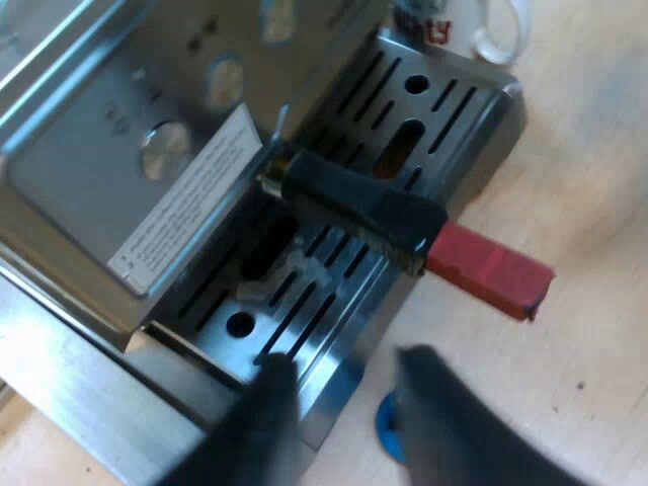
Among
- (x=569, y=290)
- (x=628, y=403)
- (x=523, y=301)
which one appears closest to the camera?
(x=523, y=301)

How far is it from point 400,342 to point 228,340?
12.3cm

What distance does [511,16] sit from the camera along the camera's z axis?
548 millimetres

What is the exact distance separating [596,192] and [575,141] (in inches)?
1.92

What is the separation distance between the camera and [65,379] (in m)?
0.405

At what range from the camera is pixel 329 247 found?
412 millimetres

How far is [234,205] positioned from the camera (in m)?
0.238

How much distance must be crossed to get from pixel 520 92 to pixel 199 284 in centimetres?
26.8

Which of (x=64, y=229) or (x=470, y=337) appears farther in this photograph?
(x=470, y=337)

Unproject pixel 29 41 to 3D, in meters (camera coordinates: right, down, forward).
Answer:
(-0.075, -0.054, 0.153)

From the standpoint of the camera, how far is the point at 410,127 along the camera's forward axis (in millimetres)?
447

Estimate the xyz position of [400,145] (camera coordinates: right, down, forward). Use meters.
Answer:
(0.049, -0.082, 0.442)

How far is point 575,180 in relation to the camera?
0.468 meters

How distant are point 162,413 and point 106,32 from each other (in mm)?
278

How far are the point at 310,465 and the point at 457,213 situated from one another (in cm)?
20.0

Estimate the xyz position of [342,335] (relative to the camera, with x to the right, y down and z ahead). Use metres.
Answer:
(0.007, 0.049, 0.385)

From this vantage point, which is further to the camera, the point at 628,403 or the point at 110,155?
the point at 628,403

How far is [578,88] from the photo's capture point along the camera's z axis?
0.504 m

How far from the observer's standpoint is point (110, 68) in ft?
0.533

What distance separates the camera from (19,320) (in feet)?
1.415

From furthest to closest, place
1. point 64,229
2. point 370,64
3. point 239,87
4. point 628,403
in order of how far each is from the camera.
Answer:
point 370,64 > point 628,403 > point 239,87 > point 64,229

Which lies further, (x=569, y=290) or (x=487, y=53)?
(x=487, y=53)

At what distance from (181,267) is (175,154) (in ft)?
0.151
